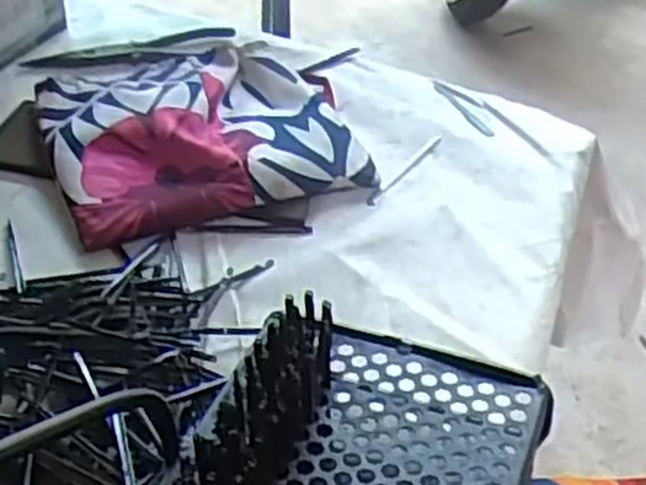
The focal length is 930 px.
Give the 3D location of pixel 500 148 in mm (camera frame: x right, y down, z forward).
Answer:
(145, -77, 771)

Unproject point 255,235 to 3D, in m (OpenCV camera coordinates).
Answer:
(-0.049, -0.005, 0.667)

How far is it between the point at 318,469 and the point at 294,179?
317mm

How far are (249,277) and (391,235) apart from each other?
0.110m

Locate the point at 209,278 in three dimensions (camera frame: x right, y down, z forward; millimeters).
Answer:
(-76, 24, 625)

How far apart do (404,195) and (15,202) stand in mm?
293

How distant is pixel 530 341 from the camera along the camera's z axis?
0.594 metres

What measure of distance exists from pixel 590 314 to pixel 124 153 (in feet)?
1.513

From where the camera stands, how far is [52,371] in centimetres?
52.5

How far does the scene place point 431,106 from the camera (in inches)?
32.36

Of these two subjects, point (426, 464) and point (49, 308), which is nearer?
point (426, 464)

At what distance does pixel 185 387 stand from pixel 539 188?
0.344 metres

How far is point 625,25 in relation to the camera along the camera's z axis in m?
2.415

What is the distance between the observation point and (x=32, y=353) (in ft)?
1.749

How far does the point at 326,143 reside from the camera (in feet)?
2.357

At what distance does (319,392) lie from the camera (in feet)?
1.458

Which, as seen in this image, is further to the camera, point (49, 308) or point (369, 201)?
point (369, 201)

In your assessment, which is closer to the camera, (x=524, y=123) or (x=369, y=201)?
(x=369, y=201)

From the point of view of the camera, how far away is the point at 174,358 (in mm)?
540

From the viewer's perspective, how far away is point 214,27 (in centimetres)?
90.4

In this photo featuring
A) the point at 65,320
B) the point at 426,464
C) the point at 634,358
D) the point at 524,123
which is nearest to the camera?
the point at 426,464

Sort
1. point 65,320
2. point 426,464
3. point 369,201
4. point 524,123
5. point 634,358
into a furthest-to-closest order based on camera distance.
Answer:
point 634,358 > point 524,123 > point 369,201 > point 65,320 > point 426,464

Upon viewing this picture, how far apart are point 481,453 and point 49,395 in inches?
9.66
